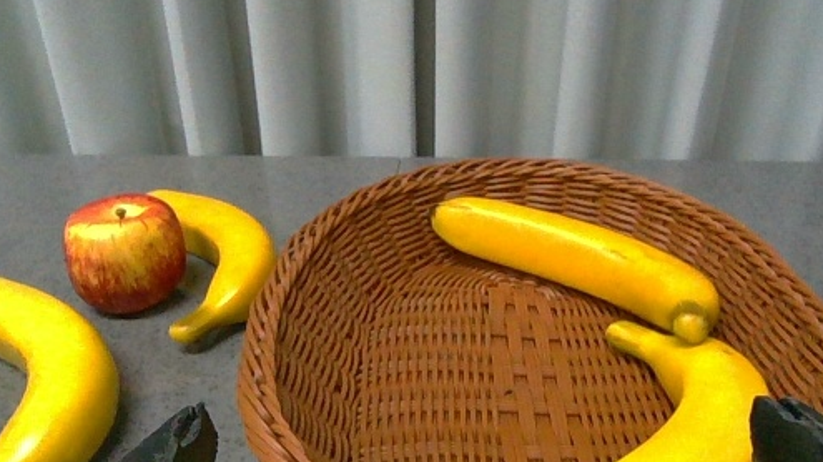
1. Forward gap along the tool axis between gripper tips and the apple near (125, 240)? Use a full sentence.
Projected onto the approach axis, the distance from the fingertips to the apple near (125, 240) comes to 26.1 cm.
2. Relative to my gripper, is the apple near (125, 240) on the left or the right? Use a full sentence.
To reach the apple near (125, 240), the hand has to go left.
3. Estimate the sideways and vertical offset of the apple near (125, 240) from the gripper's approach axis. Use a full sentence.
In the gripper's frame, pointing the fingers straight at the apple near (125, 240) calls for a shift of 17.1 cm to the left and 10.3 cm down.
